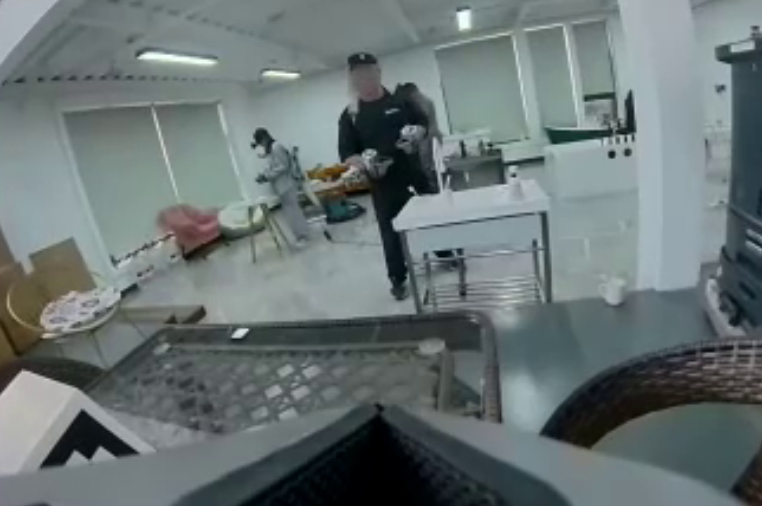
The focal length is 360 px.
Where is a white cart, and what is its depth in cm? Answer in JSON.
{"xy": [495, 235], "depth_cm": 148.3}
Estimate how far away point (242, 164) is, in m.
6.035
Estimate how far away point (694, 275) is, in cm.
122.6
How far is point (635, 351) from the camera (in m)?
1.027
